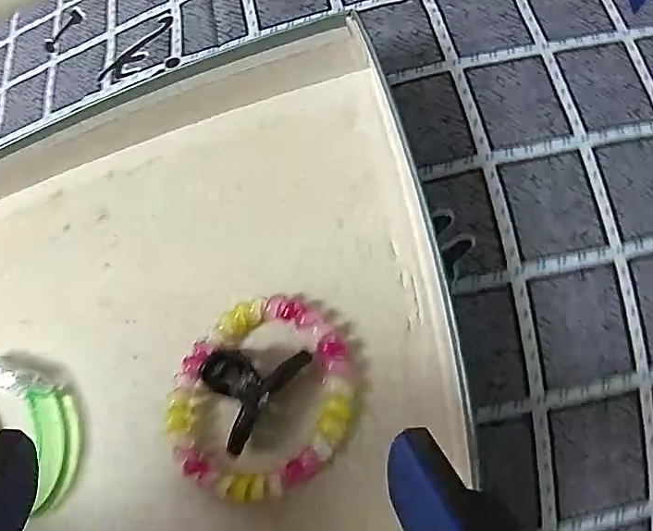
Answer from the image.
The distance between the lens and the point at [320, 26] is 19 cm.
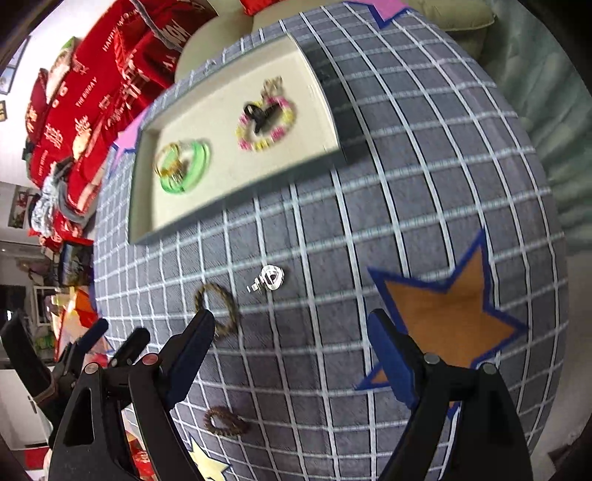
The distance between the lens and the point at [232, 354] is 21 cm.
